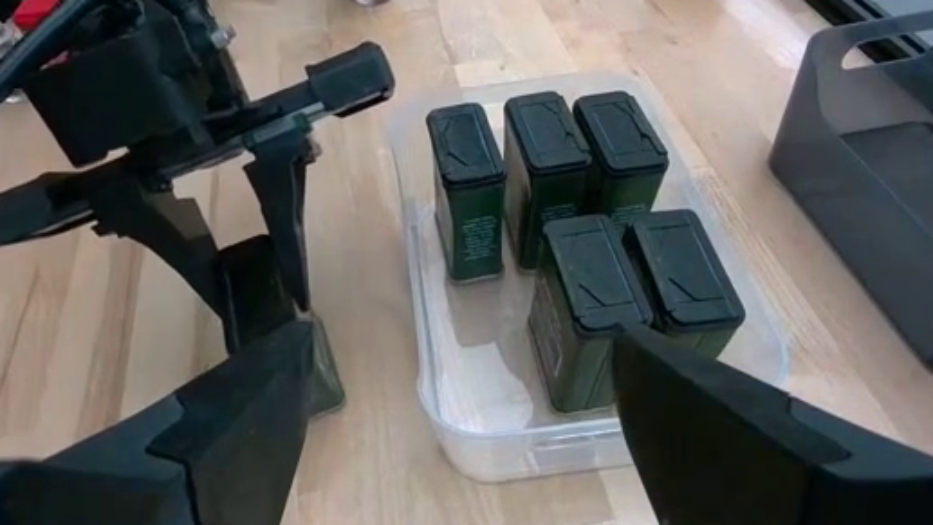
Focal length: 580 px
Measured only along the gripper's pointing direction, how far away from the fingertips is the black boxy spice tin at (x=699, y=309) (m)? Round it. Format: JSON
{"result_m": 0.10}
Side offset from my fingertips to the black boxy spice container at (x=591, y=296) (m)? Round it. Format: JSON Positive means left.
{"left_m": -0.06}
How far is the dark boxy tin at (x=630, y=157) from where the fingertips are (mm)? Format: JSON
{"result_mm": 199}
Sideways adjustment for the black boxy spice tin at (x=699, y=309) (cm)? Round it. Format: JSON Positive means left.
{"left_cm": -10}
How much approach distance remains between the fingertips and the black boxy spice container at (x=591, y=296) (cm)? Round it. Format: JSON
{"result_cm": 11}
